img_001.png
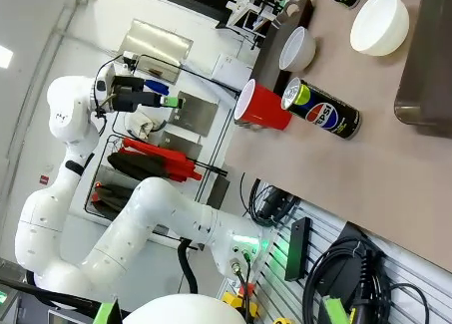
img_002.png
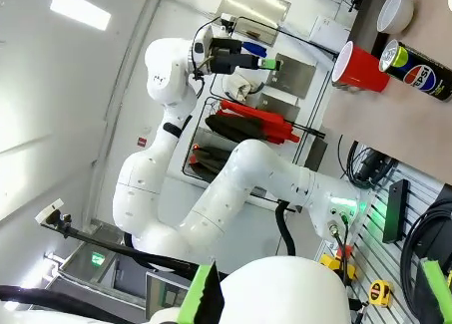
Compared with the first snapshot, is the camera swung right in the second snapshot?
No

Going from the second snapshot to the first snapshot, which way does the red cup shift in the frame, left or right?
Left

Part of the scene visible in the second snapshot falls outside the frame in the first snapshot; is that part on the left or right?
Left

